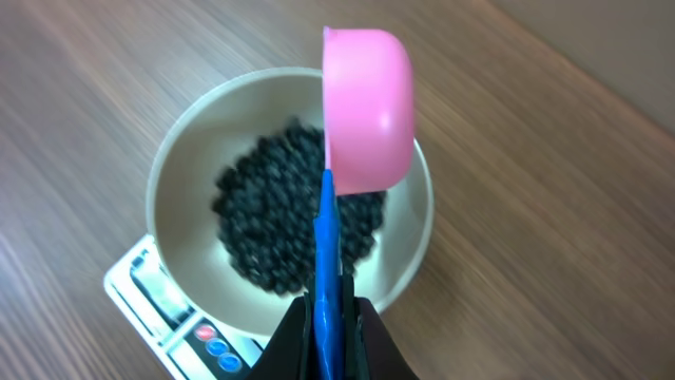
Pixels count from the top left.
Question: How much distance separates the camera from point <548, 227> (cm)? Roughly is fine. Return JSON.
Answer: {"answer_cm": 31}

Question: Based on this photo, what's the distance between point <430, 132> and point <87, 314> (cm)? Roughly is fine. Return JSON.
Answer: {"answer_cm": 34}

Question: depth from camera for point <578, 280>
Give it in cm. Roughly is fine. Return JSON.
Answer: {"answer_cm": 29}

